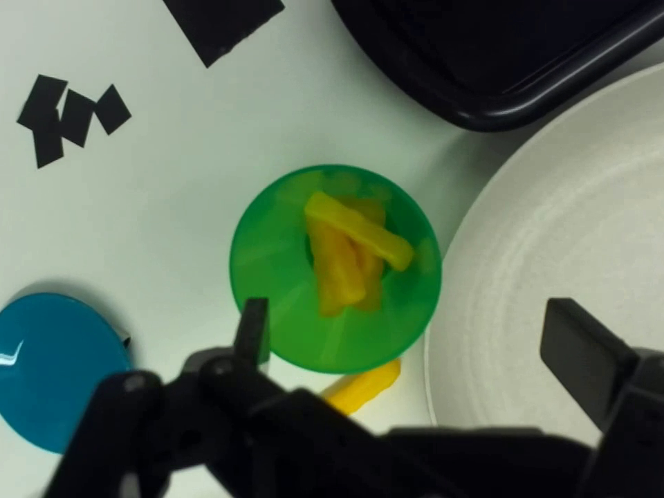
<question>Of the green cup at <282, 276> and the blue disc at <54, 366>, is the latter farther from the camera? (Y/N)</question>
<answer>Y.</answer>
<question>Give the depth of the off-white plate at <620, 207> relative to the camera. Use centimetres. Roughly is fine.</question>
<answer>24</answer>
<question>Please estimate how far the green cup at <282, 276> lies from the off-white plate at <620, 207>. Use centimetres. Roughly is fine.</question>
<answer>16</answer>
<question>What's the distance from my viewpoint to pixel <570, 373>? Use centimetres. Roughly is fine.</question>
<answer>15</answer>
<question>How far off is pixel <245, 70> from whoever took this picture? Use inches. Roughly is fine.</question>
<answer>10</answer>
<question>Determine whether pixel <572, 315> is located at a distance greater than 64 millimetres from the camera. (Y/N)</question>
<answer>Y.</answer>
